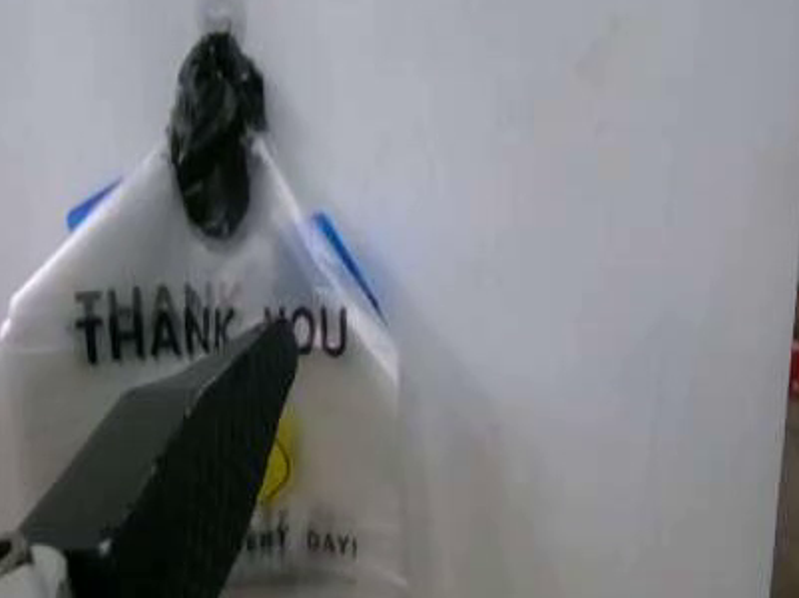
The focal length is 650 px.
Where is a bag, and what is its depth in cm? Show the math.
Position in the image: (204, 248)
Opposite edges: (1, 334), (383, 322)
Size in pixels = sqrt((383 - 1)^2 + (334 - 322)^2) = 382 px
True size: about 29.5 cm
Distance = focal length * true size / size in pixels = 650 * 29.5 / 382 = 50.2 cm
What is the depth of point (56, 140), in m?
0.55
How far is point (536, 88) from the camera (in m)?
0.55
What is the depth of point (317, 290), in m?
0.50
